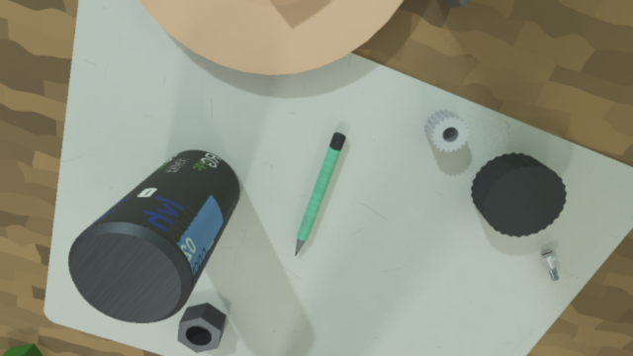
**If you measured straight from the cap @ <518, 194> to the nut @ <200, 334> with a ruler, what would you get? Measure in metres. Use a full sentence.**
Between the cap @ <518, 194> and the nut @ <200, 334>, the distance is 0.308 m.

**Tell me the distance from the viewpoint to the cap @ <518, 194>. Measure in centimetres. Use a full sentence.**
The range from the camera to the cap @ <518, 194> is 26.9 cm.

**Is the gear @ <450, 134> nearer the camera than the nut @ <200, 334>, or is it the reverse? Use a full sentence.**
Weighing the gear @ <450, 134> against the nut @ <200, 334> for camera distance, the nearer is the gear.

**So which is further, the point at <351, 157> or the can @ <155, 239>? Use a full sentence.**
When the point at <351, 157> and the can @ <155, 239> are compared by camera distance, the farther is the point at <351, 157>.

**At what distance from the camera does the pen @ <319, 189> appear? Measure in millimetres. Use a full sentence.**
Along the camera's viewing axis, the pen @ <319, 189> is 294 mm out.

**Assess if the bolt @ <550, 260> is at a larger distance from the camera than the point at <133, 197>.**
Yes

